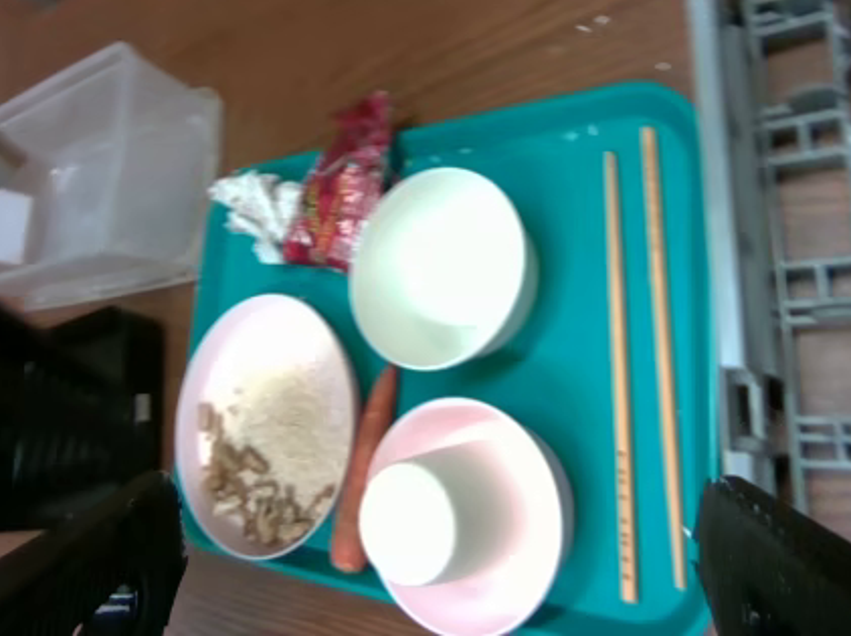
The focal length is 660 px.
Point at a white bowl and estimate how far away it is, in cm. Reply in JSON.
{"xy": [447, 269], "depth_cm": 41.4}
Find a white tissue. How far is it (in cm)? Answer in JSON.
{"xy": [263, 200], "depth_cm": 49.2}
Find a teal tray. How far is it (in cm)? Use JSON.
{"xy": [532, 144], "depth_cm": 41.6}
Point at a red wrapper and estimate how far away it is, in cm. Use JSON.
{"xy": [348, 174], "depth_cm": 46.8}
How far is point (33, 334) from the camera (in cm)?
24.7
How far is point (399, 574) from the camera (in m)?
0.30
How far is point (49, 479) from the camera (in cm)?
20.9
